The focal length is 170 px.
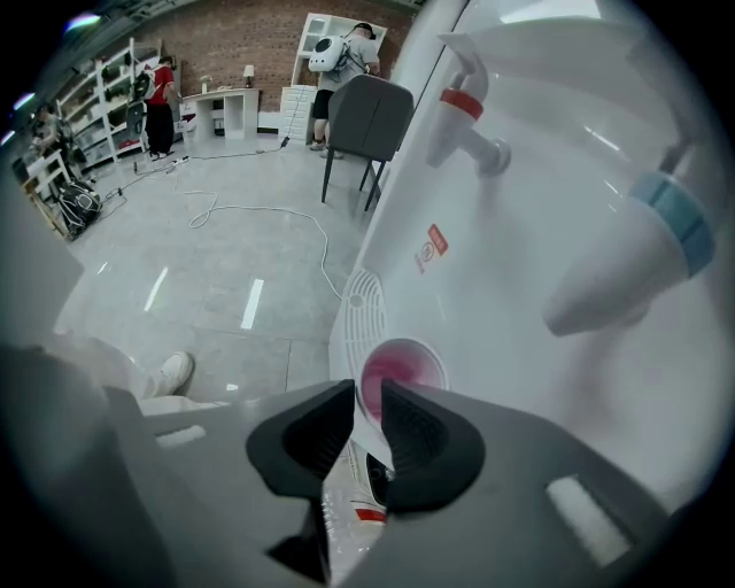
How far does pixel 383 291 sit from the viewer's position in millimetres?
251

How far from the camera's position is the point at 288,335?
0.61m

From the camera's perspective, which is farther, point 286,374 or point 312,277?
point 312,277

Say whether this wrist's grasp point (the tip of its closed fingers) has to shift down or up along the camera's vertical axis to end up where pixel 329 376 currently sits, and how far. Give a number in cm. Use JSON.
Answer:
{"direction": "down", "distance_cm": 23.8}

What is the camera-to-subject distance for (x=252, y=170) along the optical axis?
3.841 feet

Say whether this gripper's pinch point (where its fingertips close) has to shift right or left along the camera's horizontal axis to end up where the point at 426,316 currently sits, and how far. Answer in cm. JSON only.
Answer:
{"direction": "right", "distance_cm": 6.1}

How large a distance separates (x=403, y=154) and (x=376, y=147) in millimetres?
950

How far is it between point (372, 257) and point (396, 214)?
7.7 cm

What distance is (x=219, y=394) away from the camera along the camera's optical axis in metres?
0.43

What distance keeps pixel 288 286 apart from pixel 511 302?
0.77m

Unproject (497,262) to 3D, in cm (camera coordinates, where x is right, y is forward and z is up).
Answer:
(8.0, 9.2, 2.0)

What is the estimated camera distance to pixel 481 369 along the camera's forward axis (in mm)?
95

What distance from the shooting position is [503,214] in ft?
0.28

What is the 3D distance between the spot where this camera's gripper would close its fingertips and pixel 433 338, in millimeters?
75

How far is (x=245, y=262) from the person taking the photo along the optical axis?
0.71 meters

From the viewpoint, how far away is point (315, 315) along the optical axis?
69.1 cm

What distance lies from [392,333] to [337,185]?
154.5cm

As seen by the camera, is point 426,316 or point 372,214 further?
point 372,214

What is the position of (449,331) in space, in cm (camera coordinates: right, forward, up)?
(6.3, 12.6, -2.9)

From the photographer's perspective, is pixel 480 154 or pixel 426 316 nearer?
pixel 480 154

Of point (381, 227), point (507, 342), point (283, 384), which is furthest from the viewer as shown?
point (283, 384)

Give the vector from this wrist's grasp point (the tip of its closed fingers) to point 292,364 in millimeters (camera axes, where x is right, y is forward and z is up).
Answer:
(-258, 457, -195)

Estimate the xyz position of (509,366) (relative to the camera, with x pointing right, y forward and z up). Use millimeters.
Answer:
(79, 77, -40)

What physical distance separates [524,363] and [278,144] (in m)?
2.82

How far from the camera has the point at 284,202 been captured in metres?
1.03

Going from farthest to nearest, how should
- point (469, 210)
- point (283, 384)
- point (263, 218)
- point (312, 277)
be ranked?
point (263, 218), point (312, 277), point (283, 384), point (469, 210)

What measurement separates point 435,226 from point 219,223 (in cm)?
116.0
